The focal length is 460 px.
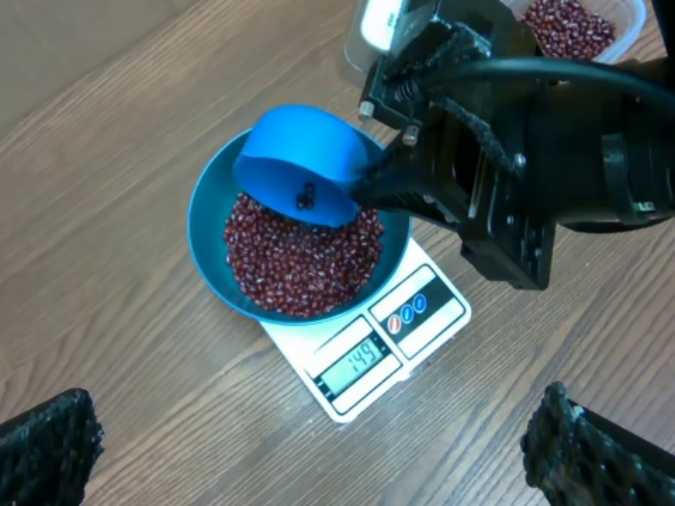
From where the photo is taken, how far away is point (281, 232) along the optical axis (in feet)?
1.273

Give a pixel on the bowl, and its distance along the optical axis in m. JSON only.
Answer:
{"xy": [204, 232], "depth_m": 0.357}

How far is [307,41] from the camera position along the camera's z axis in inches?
20.49

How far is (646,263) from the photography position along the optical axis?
424mm

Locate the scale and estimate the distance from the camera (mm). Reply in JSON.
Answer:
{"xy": [435, 333], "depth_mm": 394}

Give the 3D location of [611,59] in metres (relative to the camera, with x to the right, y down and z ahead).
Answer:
(0.245, -0.174, 0.416)

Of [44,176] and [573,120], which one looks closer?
[573,120]

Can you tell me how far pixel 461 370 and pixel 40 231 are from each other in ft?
1.425

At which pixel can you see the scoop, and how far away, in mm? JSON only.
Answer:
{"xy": [298, 162], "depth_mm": 260}

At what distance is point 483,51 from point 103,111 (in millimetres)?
471

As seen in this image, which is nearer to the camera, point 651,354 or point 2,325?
point 651,354

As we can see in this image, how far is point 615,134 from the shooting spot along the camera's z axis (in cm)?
15.7

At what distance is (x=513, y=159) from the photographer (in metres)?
0.174

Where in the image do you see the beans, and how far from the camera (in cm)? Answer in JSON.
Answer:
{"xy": [293, 264], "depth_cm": 37.8}

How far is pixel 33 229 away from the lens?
0.456 m

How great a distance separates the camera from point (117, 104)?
503 mm

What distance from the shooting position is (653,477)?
0.212 ft

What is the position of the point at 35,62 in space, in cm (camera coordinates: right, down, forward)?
(-32.2, -20.3, 47.2)

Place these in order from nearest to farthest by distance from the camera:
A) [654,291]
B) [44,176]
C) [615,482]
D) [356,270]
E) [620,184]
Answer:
[615,482] → [620,184] → [356,270] → [654,291] → [44,176]

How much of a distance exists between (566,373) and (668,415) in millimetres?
85

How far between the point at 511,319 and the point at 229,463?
273mm
